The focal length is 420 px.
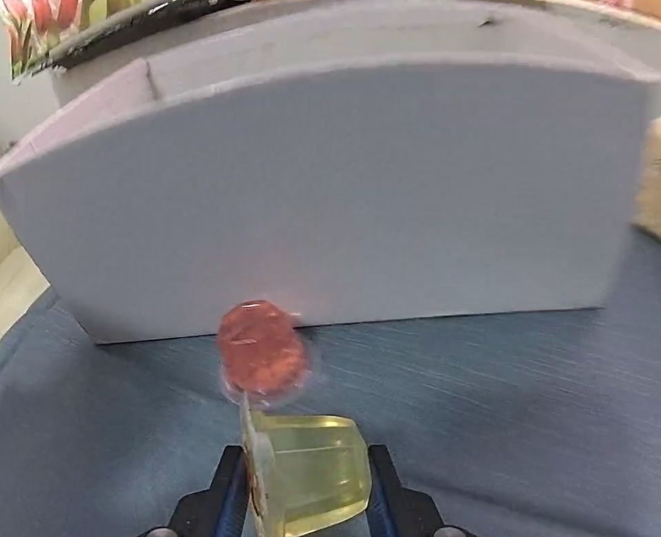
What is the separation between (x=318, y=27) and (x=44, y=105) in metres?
0.833

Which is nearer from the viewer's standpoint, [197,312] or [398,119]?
[398,119]

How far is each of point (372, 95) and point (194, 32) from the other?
1.668 feet

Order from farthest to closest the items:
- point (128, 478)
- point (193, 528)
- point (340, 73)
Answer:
point (128, 478) → point (340, 73) → point (193, 528)

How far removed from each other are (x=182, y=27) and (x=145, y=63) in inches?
10.91

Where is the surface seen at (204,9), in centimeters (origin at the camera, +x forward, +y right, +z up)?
(48.2, -15.8, 36.3)

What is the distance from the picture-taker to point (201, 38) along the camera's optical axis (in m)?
0.509

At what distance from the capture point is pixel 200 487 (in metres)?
0.145

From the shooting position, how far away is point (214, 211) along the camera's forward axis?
0.160 meters

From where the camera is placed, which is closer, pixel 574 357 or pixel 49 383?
pixel 574 357

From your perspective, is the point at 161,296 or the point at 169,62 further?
the point at 169,62

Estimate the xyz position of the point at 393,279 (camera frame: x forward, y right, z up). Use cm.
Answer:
(18.1, 2.7, -0.4)

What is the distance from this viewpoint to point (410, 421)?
15.6 cm

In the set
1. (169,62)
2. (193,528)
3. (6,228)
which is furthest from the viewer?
(6,228)

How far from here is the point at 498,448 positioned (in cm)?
14.1

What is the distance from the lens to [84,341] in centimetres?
22.2

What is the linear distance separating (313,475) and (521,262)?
0.412 ft

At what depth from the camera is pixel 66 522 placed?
0.440ft

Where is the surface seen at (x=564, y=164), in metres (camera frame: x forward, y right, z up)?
(0.139, 0.087, 0.043)

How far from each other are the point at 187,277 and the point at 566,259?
16.9 cm

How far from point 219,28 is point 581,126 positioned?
19.92 inches

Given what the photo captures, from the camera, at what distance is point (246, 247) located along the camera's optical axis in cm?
17.2

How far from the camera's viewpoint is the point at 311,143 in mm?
141
